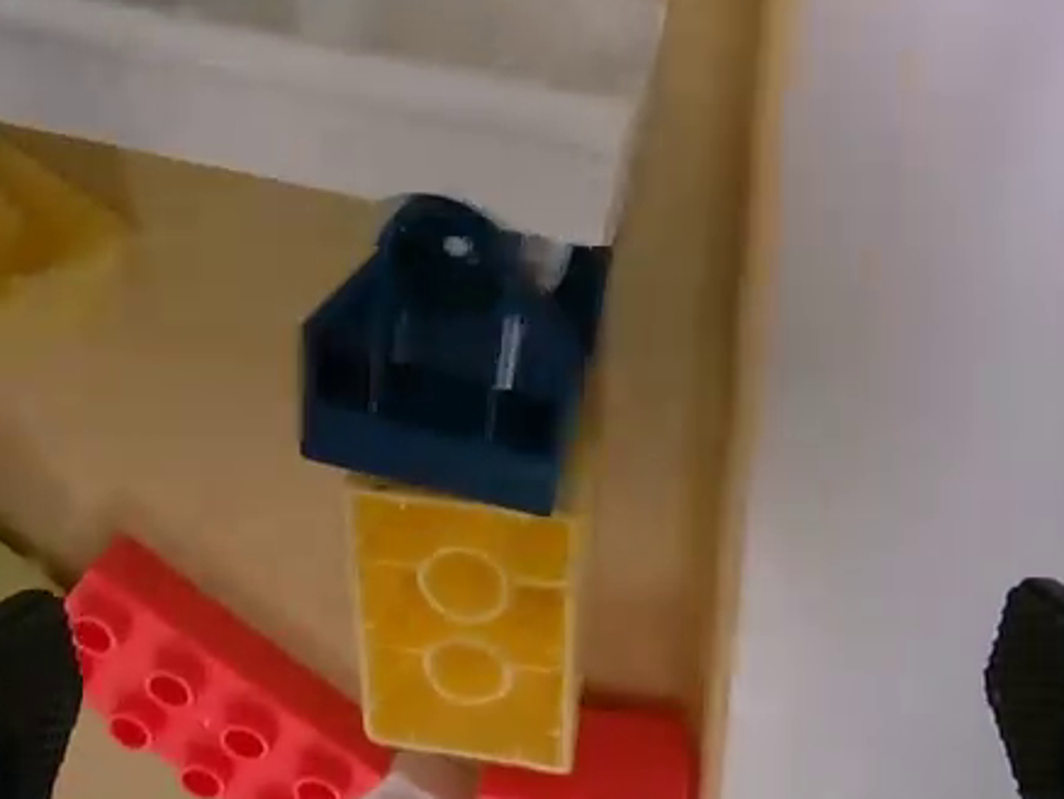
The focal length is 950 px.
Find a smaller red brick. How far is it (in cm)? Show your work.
Position in the image: (588, 795)
Opposite edges: (480, 783), (695, 783)
Apparent size = 695 - 480 = 215 px
True size ≈ 3.4 cm
Distance = focal length · true size / apparent size = 950 · 3.4 / 215 = 15.0 cm
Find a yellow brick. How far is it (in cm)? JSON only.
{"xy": [466, 639], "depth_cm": 13.6}
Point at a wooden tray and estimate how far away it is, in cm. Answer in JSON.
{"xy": [743, 410], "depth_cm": 13.6}
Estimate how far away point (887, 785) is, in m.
0.165
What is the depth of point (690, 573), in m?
0.151
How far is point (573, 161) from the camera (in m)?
0.088
